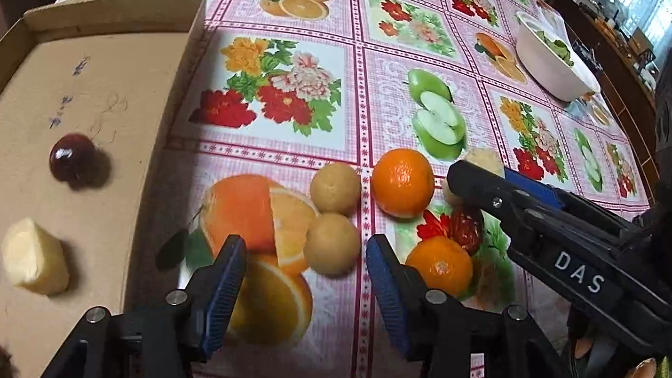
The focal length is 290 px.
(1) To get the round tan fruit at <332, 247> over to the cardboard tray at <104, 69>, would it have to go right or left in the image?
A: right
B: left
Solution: B
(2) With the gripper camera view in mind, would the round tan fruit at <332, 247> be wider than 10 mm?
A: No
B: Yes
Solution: B
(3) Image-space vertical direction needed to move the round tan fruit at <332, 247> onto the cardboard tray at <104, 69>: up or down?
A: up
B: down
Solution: A
